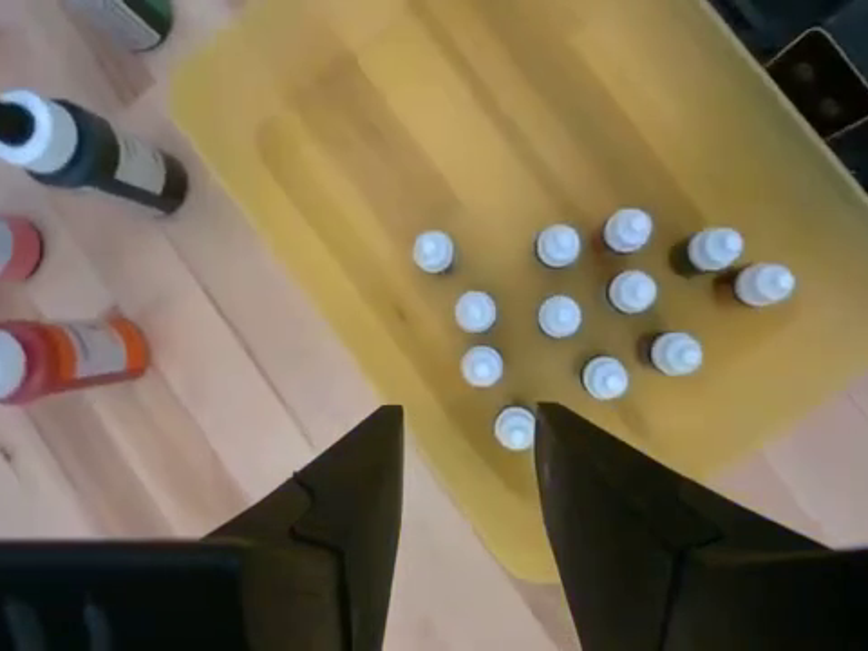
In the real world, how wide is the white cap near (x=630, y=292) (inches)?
0.7
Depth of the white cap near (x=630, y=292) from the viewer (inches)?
9.4
